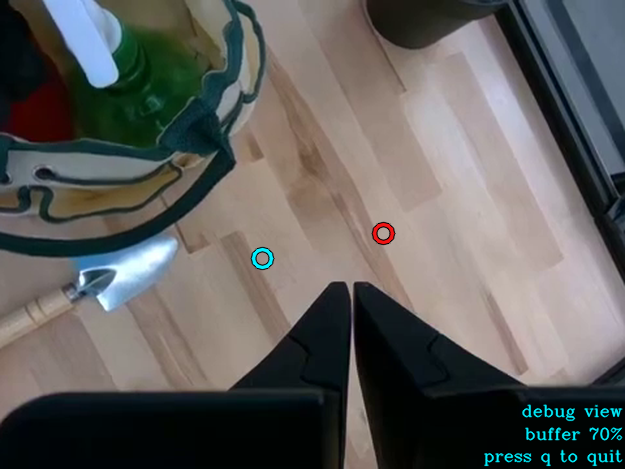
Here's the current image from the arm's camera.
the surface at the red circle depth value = 36.4 centimeters
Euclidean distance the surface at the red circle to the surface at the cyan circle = 10.6 centimeters
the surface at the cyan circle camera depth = 33.8 centimeters
